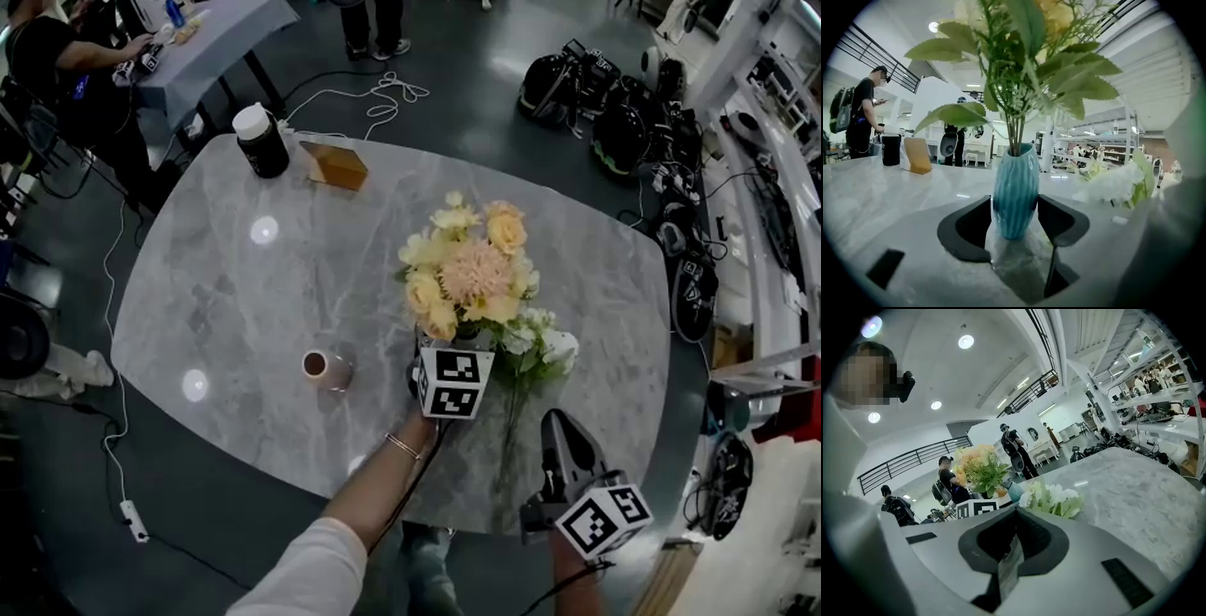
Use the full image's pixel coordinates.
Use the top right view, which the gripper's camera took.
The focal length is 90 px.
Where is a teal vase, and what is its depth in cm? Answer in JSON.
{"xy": [1014, 180], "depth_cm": 8.4}
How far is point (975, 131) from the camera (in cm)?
312.4
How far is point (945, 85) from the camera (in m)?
2.699
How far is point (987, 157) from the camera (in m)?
3.111
